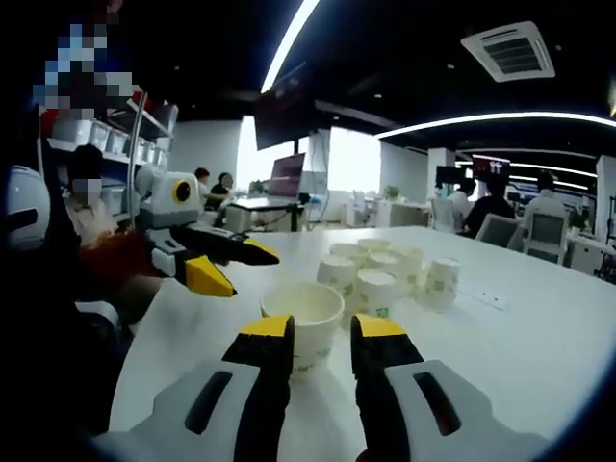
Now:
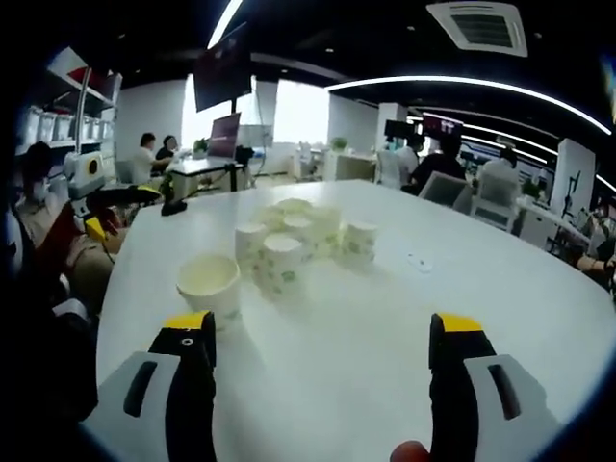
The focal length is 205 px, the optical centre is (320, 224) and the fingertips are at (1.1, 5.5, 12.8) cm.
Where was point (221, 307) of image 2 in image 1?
[318, 341]
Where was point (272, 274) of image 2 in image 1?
[366, 310]
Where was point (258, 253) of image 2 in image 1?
[344, 289]
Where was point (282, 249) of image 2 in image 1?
[379, 283]
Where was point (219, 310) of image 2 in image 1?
[315, 345]
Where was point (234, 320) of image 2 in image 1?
[324, 357]
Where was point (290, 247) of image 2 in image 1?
[386, 282]
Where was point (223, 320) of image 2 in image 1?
[314, 356]
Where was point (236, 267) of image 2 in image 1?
[339, 297]
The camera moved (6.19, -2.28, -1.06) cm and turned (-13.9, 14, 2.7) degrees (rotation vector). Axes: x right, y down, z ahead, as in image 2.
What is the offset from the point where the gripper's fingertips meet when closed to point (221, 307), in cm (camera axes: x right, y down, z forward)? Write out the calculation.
Same point in image 1: (318, 341)
Lens distortion: too large to triangulate
Depth ≈ 17.3 cm
Right of the camera ≈ -9.8 cm
Down from the camera ≈ 8.3 cm
From the fingertips = (right, down, depth) - fingertips = (-9.8, 8.3, 17.3) - (1.1, 5.5, 12.8) = (-10.9, 2.8, 4.5) cm
Is that point where the fingertips would close? no
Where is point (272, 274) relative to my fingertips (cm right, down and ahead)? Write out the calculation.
Same point in image 1: (366, 310)
Lens distortion: too large to triangulate
Depth ≈ 25.9 cm
Right of the camera ≈ -6.3 cm
Down from the camera ≈ 6.7 cm
From the fingertips = (right, down, depth) - fingertips = (-6.3, 6.7, 25.9) - (1.1, 5.5, 12.8) = (-7.4, 1.2, 13.1) cm
Is that point where the fingertips would close? no
